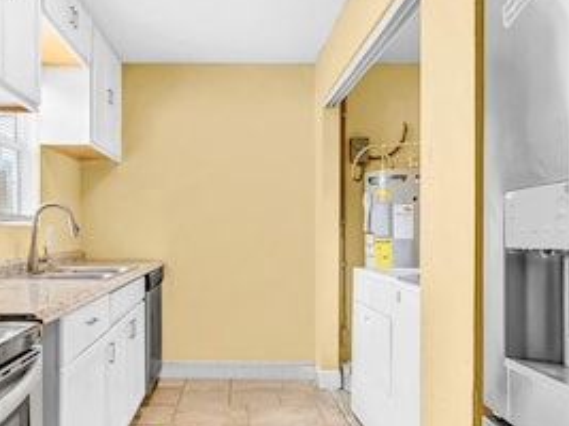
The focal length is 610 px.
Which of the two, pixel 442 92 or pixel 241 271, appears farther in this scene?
pixel 241 271

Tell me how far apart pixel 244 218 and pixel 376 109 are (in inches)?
50.4

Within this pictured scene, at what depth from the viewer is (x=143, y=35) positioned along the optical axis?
3.89m

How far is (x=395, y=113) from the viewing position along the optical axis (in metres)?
4.70

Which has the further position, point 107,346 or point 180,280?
point 180,280

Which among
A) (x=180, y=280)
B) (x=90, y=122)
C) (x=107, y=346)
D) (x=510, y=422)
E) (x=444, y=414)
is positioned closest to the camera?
(x=510, y=422)

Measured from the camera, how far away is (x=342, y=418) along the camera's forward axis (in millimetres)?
3594

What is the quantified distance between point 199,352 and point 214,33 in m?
2.26

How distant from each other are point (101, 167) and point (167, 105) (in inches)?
26.5

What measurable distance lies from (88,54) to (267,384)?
2522mm

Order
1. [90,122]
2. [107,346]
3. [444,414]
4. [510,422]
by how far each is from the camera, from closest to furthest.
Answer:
[510,422] < [444,414] < [107,346] < [90,122]

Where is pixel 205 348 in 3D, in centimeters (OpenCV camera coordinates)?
(-60, 101, 447)

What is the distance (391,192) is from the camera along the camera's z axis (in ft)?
12.1

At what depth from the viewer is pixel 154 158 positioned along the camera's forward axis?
4.50 metres

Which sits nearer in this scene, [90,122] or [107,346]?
[107,346]

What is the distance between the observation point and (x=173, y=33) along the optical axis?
3859 millimetres

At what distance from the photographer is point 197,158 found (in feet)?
14.9

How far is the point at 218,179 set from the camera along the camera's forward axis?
14.9 feet

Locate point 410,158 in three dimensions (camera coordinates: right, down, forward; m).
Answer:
(0.90, -0.39, 4.62)

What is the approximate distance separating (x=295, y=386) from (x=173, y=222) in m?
1.48

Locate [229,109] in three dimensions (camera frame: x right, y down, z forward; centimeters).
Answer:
(-43, -76, 457)

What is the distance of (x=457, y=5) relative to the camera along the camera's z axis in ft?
5.90

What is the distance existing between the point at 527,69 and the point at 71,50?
7.99 ft
